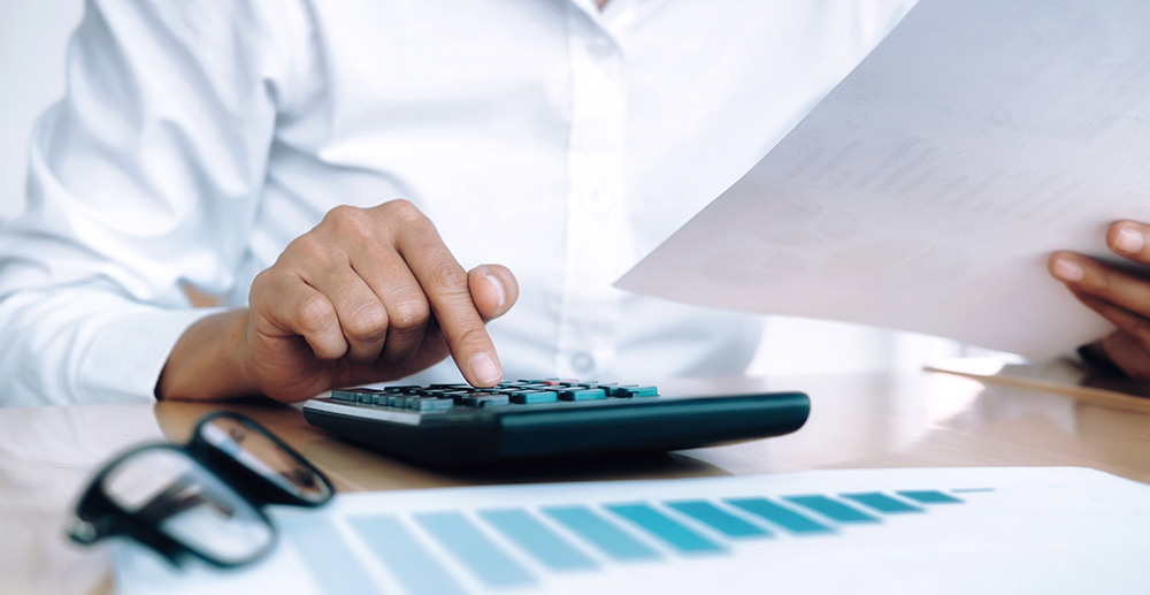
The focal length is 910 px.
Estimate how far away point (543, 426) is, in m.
0.365
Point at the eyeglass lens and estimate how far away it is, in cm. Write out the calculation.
Pixel: (189, 505)
Opposite edges: (116, 467), (268, 546)
Span in pixels = sqrt((268 - 116)^2 + (546 - 467)^2) = 171 px
Physical span: about 5.1 cm
Distance from the camera = focal length * physical span / span in pixels = 910 * 5.1 / 171 = 27.1 cm
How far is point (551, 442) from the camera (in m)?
0.368
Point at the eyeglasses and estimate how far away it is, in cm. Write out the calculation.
Pixel: (201, 493)
Opposite edges: (77, 513), (321, 474)
Span in pixels = sqrt((321 - 77)^2 + (513 - 474)^2) = 247 px
Physical span: about 7.5 cm
Distance from the camera = focal length * physical span / span in pixels = 910 * 7.5 / 247 = 27.6 cm
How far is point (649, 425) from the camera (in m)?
0.388
